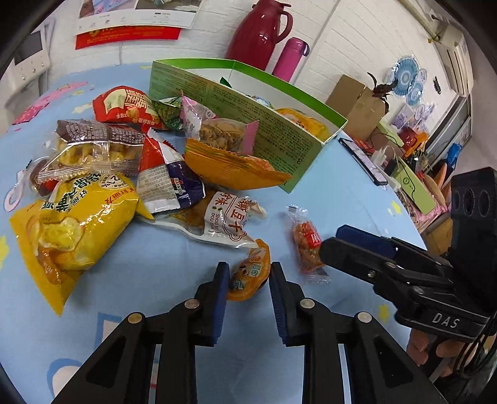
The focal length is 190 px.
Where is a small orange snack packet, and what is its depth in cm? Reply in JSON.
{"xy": [248, 273], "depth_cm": 11.6}
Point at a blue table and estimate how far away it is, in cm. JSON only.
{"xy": [342, 186], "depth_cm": 26.1}
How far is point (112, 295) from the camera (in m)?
0.092
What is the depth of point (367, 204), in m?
0.264
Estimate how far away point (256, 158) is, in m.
0.126
